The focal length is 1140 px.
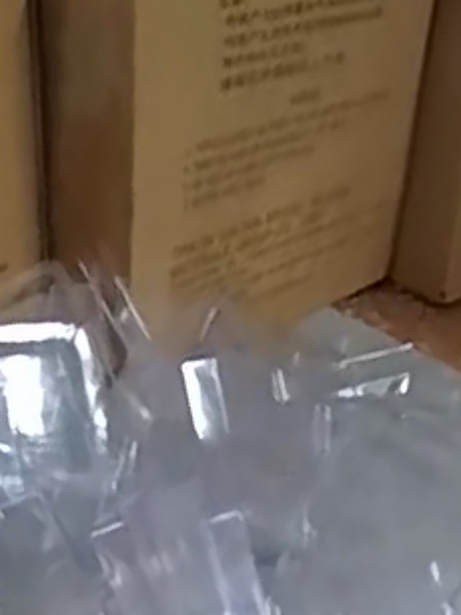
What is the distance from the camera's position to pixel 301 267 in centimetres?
79.4

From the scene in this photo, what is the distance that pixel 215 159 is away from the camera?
2.233 feet

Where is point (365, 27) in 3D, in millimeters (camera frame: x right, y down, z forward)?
(88, -180, 753)

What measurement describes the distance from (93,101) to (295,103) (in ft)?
0.46

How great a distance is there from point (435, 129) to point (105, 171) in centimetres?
28.4

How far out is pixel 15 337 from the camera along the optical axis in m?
0.62

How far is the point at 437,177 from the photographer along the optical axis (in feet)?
2.76

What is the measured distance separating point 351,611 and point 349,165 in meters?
0.36

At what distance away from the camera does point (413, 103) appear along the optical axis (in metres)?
0.82

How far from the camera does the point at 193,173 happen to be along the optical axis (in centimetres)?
67.1

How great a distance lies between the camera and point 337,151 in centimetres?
77.6

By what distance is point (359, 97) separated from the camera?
77.4 centimetres

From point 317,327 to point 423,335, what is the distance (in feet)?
0.32

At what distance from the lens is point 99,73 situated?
639 millimetres

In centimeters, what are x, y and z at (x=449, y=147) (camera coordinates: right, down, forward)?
(15.9, -11.5, 83.4)

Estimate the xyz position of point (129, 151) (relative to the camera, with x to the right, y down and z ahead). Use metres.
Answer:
(-0.055, -0.085, 0.637)
